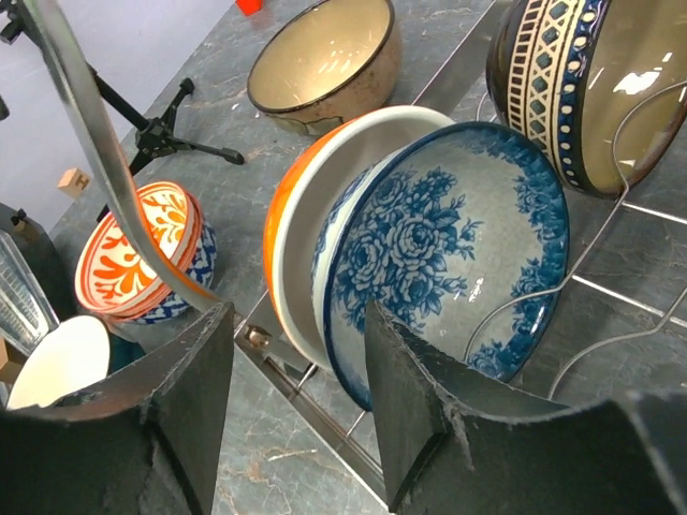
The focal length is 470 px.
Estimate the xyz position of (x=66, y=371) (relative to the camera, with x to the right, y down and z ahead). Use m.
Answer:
(-0.200, 0.083, 0.317)

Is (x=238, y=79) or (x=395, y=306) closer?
(x=395, y=306)

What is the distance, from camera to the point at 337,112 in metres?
0.34

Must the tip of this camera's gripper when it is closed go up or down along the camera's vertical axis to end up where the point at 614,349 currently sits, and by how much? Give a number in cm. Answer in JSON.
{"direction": "down", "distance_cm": 2.6}

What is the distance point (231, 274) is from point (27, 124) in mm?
421

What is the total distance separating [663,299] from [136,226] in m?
0.24

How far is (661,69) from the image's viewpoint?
22.8 centimetres

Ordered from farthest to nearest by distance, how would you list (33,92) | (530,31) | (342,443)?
(33,92) → (342,443) → (530,31)

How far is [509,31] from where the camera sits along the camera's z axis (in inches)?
7.26

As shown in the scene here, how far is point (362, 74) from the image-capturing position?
321mm

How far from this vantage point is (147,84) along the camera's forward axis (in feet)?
2.17

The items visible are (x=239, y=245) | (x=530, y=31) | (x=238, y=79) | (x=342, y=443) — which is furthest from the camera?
(x=238, y=79)

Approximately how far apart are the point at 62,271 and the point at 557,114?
0.51 meters

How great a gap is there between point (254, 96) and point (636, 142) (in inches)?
10.52

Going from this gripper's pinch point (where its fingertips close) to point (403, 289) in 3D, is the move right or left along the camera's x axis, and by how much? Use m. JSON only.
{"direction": "right", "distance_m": 0.042}

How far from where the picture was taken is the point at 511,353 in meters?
0.21

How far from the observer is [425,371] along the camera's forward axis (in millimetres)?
90

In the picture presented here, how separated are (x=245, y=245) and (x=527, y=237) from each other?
24.0 centimetres

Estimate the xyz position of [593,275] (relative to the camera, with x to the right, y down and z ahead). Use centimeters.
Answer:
(12.8, 0.9, 25.1)

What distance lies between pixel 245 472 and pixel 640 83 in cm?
29.8

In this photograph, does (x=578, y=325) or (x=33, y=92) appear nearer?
(x=578, y=325)

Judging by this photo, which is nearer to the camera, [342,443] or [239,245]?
[342,443]

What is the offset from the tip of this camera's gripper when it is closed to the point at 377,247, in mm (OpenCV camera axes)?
(29, -22, 63)

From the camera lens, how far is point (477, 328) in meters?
0.21

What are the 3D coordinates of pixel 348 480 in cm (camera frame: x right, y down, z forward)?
(0.2, 12.1, 25.3)

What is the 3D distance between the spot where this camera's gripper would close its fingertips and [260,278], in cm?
21.6

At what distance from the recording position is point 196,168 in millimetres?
477
